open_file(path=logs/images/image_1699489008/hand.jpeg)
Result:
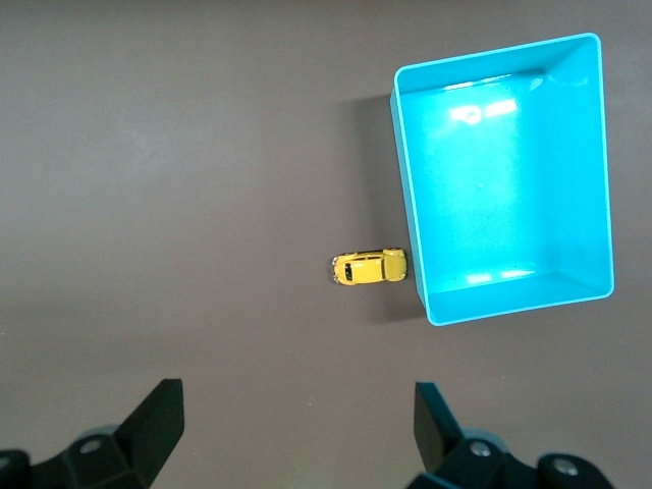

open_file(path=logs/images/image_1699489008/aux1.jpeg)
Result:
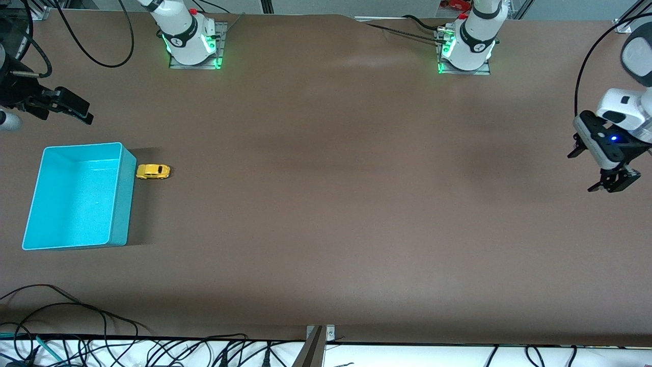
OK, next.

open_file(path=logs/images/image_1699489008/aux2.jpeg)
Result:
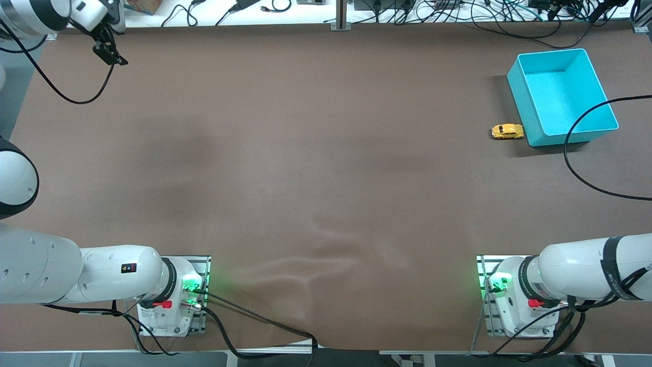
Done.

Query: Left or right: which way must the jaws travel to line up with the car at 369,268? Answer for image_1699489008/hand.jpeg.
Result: Right
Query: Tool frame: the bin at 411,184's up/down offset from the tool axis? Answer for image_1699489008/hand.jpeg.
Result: Up 9.9 cm
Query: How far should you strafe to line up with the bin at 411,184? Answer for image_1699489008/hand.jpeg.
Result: Right 11.9 cm
